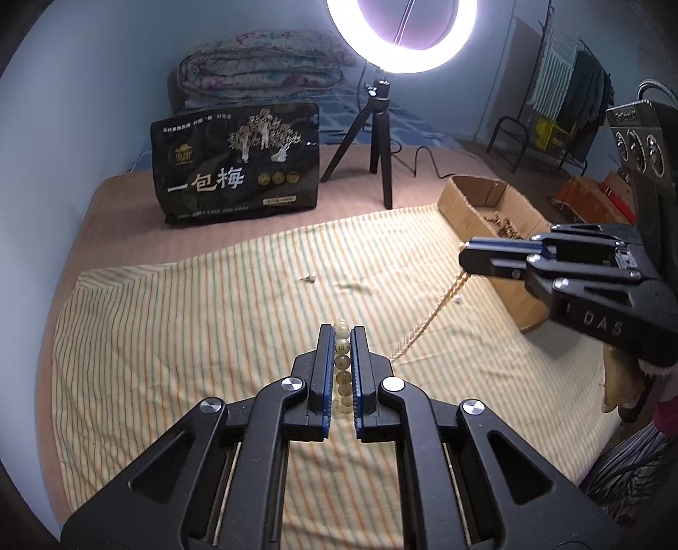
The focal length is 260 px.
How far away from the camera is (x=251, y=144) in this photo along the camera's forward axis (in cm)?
30.6

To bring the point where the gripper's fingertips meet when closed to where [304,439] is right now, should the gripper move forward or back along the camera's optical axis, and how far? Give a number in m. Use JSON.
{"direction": "back", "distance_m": 0.063}

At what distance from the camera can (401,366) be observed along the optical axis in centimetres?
23.3

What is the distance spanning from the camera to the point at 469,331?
264 millimetres

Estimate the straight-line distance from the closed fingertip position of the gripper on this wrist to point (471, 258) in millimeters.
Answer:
88

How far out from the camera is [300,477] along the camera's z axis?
158mm

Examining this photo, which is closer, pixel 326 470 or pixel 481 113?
pixel 326 470

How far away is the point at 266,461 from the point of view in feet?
0.15

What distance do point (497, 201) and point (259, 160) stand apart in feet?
1.44

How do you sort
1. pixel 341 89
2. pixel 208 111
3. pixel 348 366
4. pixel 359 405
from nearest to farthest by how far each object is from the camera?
pixel 359 405 < pixel 348 366 < pixel 208 111 < pixel 341 89

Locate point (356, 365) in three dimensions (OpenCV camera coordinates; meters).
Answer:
(0.006, 0.036, 0.092)

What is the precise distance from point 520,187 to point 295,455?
186.9cm

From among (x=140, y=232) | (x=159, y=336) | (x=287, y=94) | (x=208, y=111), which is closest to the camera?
(x=159, y=336)

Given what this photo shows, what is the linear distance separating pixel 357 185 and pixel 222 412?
1.406 feet

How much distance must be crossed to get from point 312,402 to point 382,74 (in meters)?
0.39

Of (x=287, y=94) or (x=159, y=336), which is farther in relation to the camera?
(x=287, y=94)

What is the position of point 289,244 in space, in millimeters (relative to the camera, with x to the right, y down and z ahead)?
(-62, -29, 321)

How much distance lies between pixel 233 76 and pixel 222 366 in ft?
3.43

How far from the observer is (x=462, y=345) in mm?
253

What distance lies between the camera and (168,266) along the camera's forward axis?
268 millimetres

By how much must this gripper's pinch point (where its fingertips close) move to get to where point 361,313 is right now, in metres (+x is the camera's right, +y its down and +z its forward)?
(0.023, 0.013, 0.139)

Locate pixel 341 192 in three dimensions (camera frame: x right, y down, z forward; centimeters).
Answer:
(0.3, -12.3, 42.1)

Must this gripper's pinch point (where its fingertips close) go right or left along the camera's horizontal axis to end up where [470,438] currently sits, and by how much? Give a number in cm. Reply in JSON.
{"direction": "right", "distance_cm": 3.5}

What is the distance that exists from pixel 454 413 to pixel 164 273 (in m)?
0.32

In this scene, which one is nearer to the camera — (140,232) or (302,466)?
(302,466)

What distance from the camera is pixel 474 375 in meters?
0.23

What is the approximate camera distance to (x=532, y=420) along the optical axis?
19.3 centimetres
